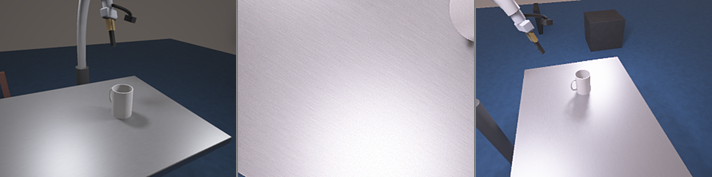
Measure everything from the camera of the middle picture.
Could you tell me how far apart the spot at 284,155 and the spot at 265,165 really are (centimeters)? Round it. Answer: 3
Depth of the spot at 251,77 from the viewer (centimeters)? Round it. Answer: 35
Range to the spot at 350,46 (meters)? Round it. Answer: 0.34
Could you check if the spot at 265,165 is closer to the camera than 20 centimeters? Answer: No
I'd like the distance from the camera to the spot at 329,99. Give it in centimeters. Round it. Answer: 35
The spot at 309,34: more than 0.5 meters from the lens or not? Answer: No
